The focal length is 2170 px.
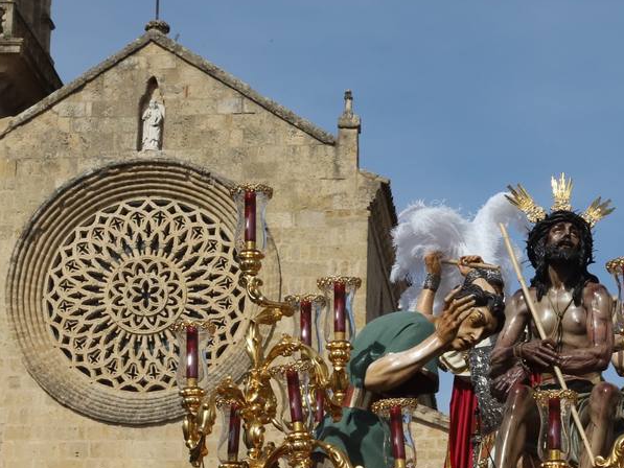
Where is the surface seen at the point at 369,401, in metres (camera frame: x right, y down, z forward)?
(0.42, 1.24, 16.00)

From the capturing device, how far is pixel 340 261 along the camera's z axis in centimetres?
3216

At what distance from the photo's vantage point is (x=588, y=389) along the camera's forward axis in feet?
49.3

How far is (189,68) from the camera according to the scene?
33.4 m

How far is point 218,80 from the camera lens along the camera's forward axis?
33.3 meters

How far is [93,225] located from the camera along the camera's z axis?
3339cm

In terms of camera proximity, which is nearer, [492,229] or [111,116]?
[492,229]

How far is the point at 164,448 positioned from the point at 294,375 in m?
17.2

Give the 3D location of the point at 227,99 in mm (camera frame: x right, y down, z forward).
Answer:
(-1296, -2053, 33272)

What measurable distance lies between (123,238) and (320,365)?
18.7 metres

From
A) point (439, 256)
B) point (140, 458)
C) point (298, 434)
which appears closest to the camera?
point (298, 434)

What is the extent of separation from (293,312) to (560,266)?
198 centimetres

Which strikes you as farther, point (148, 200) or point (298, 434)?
point (148, 200)

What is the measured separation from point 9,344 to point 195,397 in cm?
1836

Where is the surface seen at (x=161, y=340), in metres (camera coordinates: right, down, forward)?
(-2.27, 1.60, 32.74)

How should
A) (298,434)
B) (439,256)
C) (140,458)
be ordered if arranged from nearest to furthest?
(298,434), (439,256), (140,458)

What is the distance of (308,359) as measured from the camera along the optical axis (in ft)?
49.2

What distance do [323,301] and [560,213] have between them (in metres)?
1.81

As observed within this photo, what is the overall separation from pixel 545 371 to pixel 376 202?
58.2ft

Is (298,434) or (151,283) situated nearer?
(298,434)

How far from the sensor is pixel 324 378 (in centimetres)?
1498

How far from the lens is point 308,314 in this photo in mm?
15552

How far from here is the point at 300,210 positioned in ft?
107
